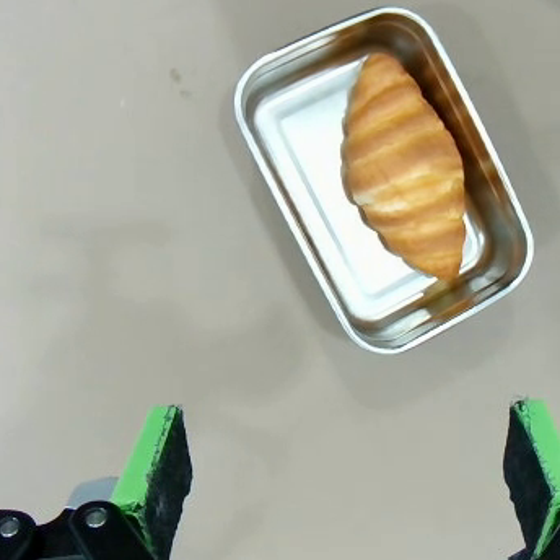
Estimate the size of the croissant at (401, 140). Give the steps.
Actual size ≈ 12.5 cm
Endpoints: (396, 61), (409, 264)
Apparent size = √((409 − 396)² + (264 − 61)²) = 203 px
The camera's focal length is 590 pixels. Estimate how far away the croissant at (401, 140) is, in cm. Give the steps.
Depth = focal length × actual size ÷ apparent size = 590 × 12.5 ÷ 203 = 36.3 cm
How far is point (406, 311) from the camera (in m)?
0.377
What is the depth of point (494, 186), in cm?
34.3
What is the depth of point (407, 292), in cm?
38.3
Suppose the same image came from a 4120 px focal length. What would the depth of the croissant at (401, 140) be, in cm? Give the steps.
Depth = focal length × actual size ÷ apparent size = 4120 × 12.5 ÷ 203 = 253.7 cm
